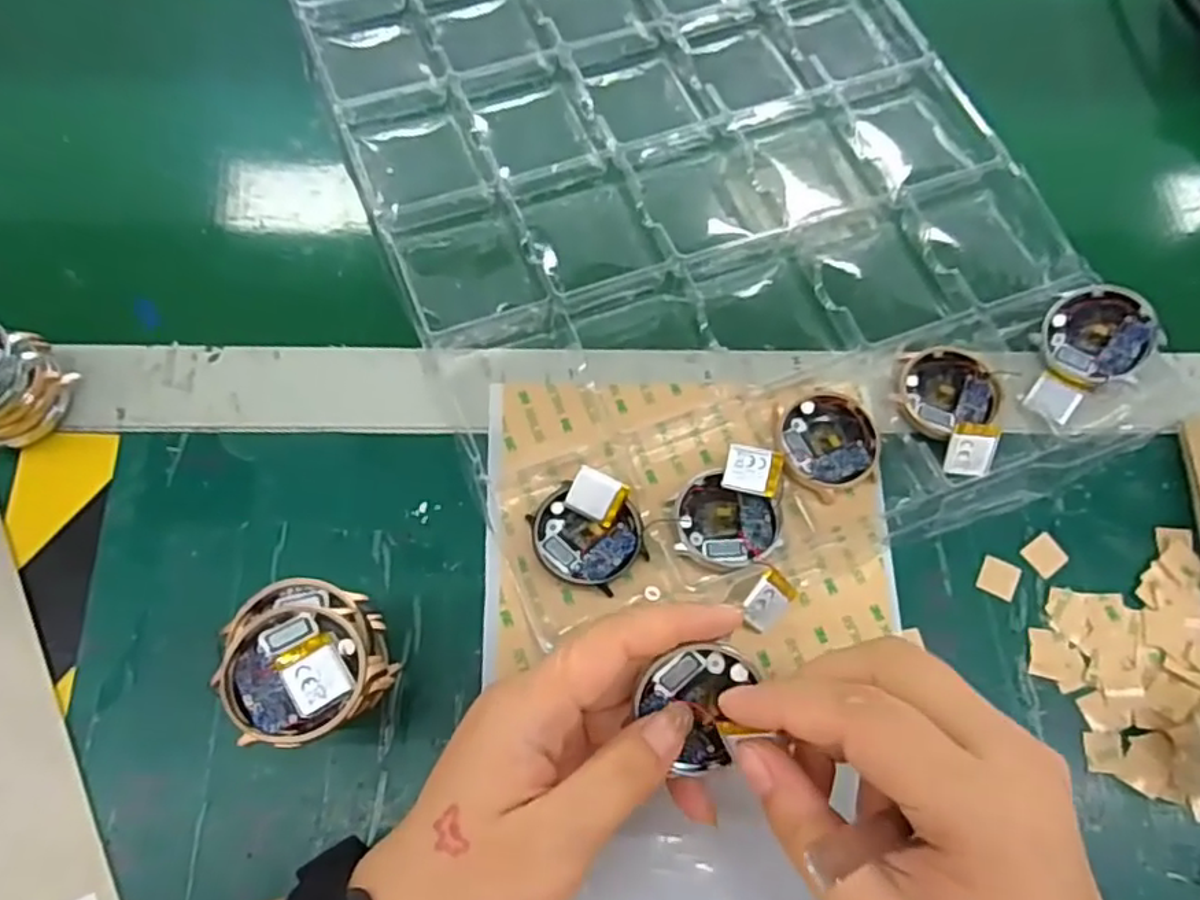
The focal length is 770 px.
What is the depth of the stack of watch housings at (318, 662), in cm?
27.4
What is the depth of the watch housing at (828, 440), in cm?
33.3
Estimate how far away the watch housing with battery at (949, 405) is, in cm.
33.4
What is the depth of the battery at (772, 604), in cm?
30.5
